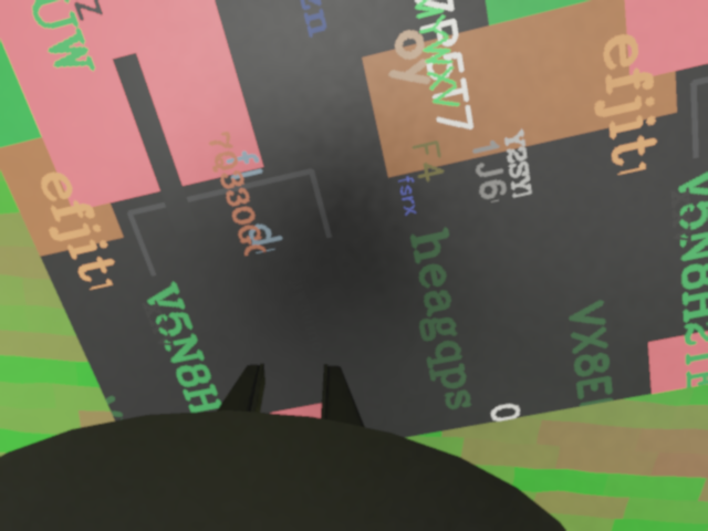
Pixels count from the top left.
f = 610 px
Q1. For a straight-on approach to the book, what lateral and vertical repositioning does the gripper need first in inches?
A1. 0.6 to the right and 0.4 up

Q2. How far is it, along the gripper's heading, from the fingertips to the book in inches? Leave out the unit.
A2. 2.2

Q3. Work out how the tool tip must move in its own frame to touch pixel (89, 51). Give it in inches.
A3. 2.1 to the left, 1.8 up and 2.5 forward

Q4. Does the end effector need a leftward or rightward shift to align with pixel (191, 388)?
A4. left

Q5. where's pixel (155, 118) from the tool tip, lateral vertical and depth
Give it in inches.
A5. 1.5 to the left, 1.2 up and 2.4 forward

